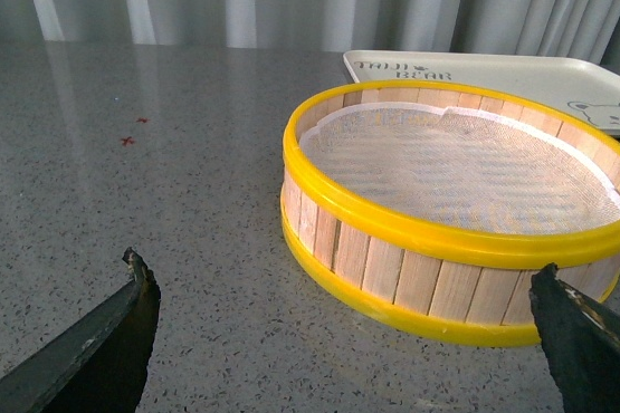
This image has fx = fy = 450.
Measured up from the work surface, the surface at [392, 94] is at 2.3 inches.
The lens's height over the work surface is 7.2 inches.
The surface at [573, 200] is 1.1 inches above the work surface.
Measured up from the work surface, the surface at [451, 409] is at 0.0 inches.
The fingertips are 4.3 inches off the work surface.
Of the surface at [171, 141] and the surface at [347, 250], the surface at [171, 141] is lower.
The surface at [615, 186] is 1.8 inches above the work surface.
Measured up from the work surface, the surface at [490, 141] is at 1.3 inches.
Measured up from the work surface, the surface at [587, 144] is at 2.2 inches.
